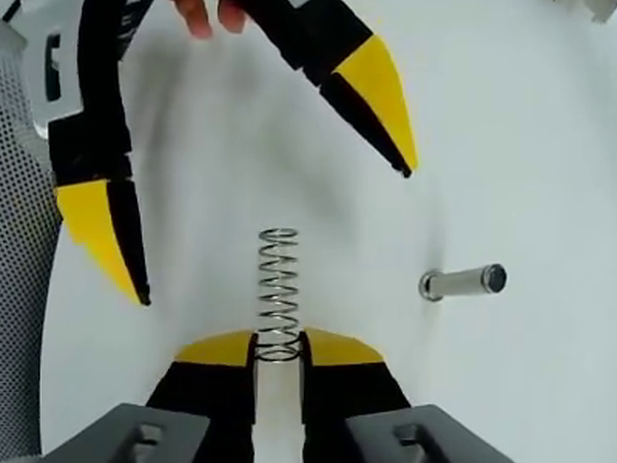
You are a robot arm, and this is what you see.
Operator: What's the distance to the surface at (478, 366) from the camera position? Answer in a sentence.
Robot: The distance between the lens and the surface at (478, 366) is 16.0 centimeters.
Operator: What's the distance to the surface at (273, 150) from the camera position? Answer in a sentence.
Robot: The distance between the lens and the surface at (273, 150) is 17.8 centimeters.
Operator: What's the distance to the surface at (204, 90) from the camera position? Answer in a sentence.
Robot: The distance between the lens and the surface at (204, 90) is 18.4 centimeters.
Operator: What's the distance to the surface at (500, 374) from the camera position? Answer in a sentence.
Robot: The distance between the lens and the surface at (500, 374) is 16.0 centimeters.
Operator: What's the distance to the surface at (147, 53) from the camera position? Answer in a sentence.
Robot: The distance between the lens and the surface at (147, 53) is 18.9 centimeters.
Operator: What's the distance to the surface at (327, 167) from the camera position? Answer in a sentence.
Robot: The distance between the lens and the surface at (327, 167) is 17.8 centimeters.
